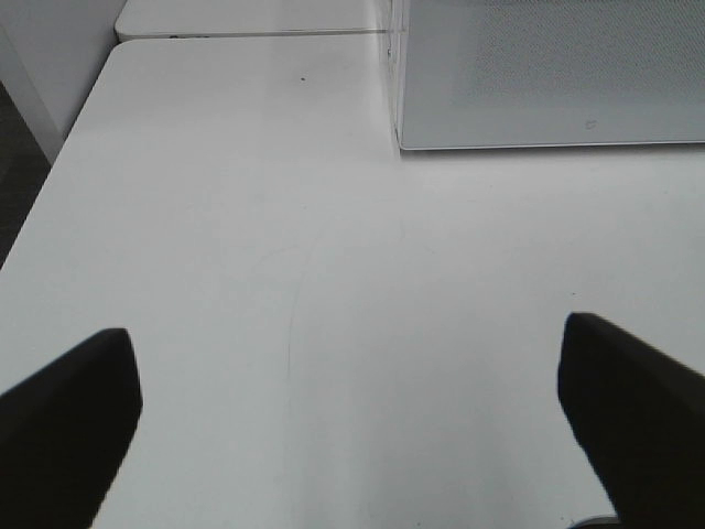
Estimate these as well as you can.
Looking at the gripper, is the microwave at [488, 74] off to its left or its right? Format: JSON
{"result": "right"}
Compute the distance along the gripper's forward axis from the finger tips to the microwave. (in centimeters) Format: JSON
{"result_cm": 37.4}
